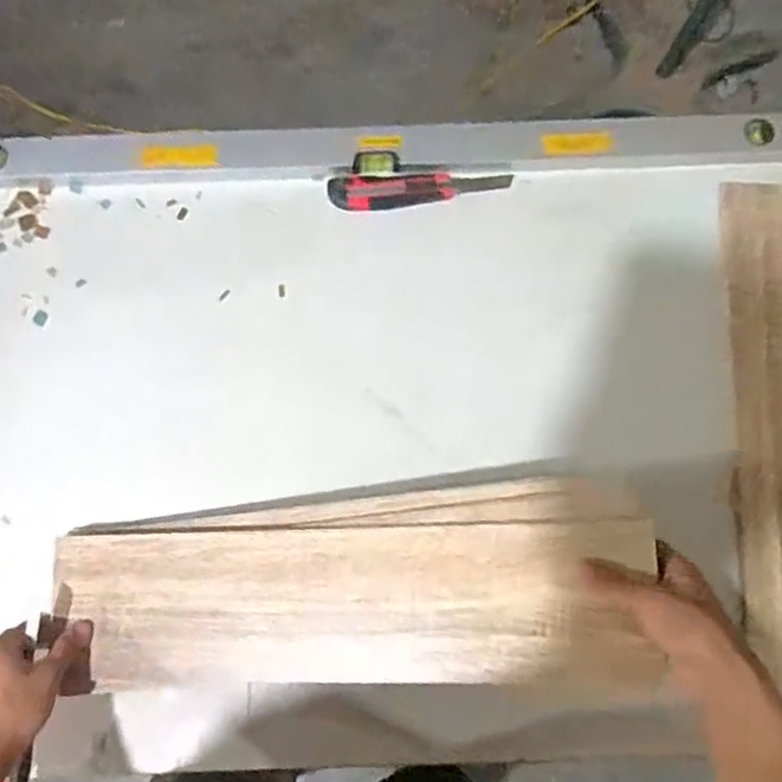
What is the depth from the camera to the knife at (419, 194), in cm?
79.6
